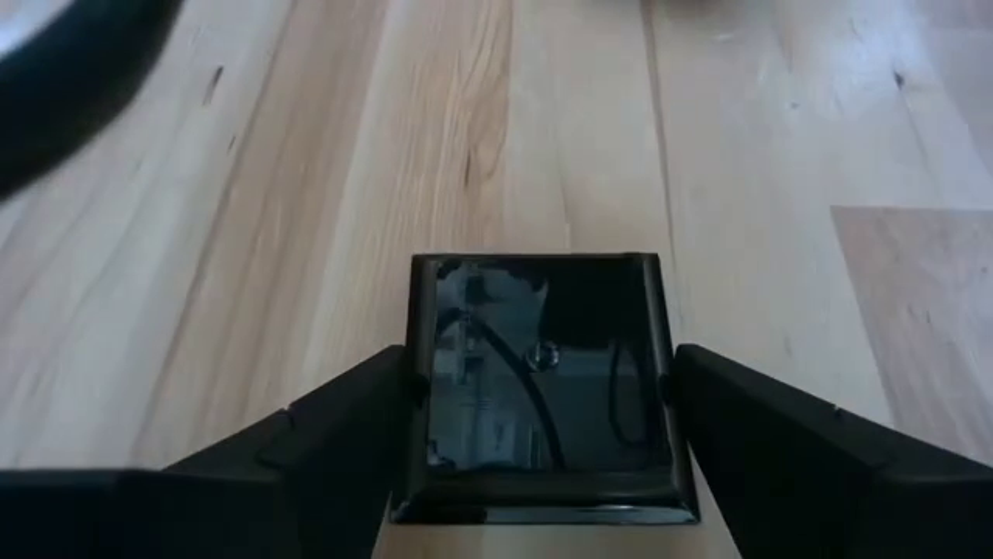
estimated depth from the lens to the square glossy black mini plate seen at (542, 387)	10 centimetres
